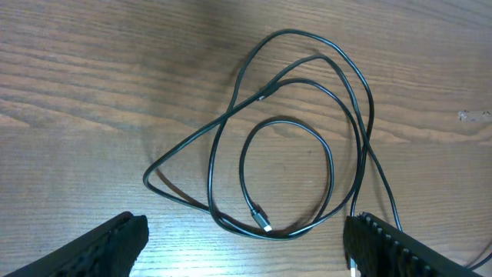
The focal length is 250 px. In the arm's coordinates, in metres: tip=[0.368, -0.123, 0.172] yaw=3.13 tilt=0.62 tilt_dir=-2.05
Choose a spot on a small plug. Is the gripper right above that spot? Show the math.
Small plug: at (258, 215)
Where the gripper would land: (195, 184)
Error right in the image ≈ 0.069 m
Error up in the image ≈ -0.034 m
Image right, in the arm's axes = (cos(yaw), sin(yaw)) = (cos(3.13), sin(3.13)) = (-1.000, 0.012)
Image up, in the arm's axes = (-sin(yaw), cos(yaw)) = (-0.012, -1.000)
Move = error right × image right + error up × image up = 0.069 × (-1.000, 0.012) + (-0.034) × (-0.012, -1.000) = (-0.069, 0.035) m
Goal = tip + move = (0.368, -0.123) + (-0.069, 0.035) = (0.299, -0.088) m
Length of the move = √((-0.069)² + 0.035²) = 0.077 m
Lined up (within 0.02 m)? 0.077 ≥ 0.02, so no
